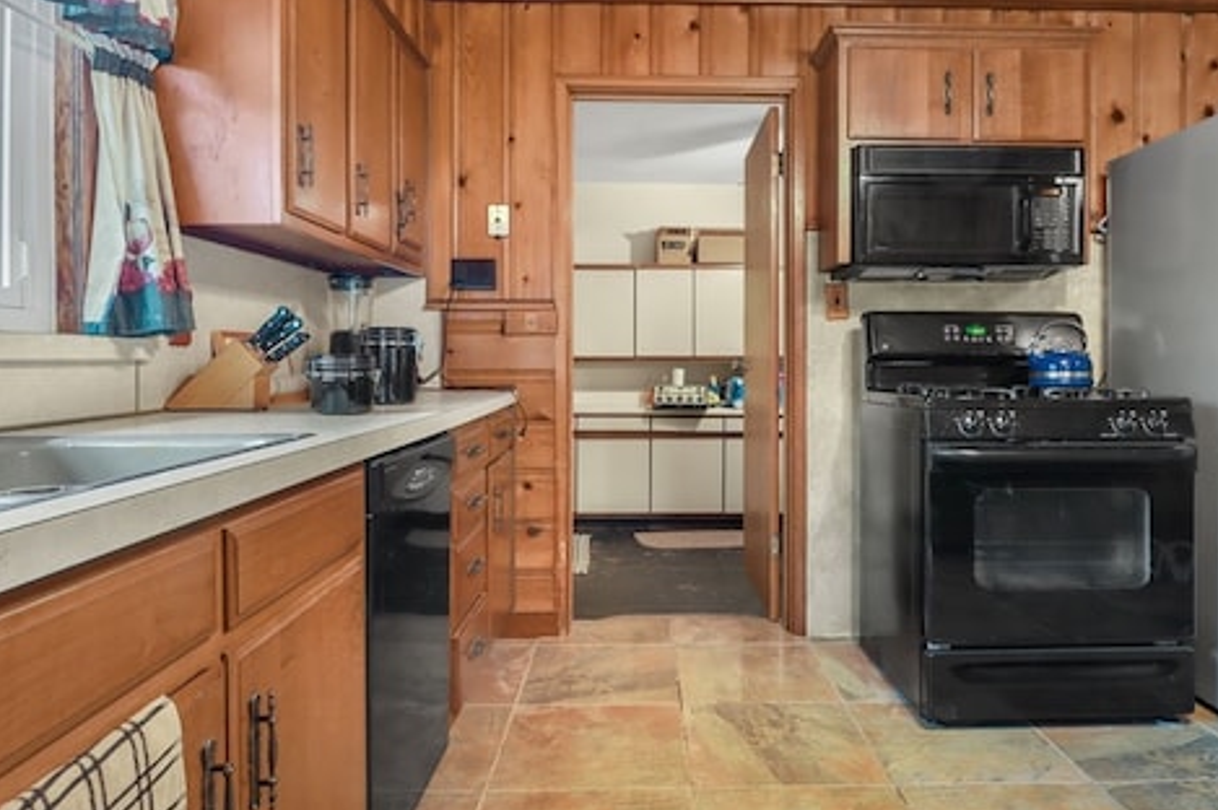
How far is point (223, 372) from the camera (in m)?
1.779
